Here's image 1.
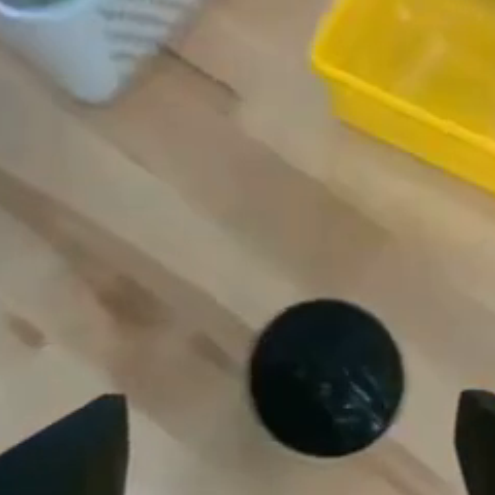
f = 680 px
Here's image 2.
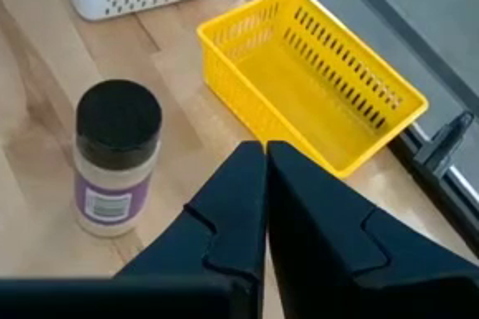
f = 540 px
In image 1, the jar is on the right.
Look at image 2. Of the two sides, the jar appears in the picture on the left.
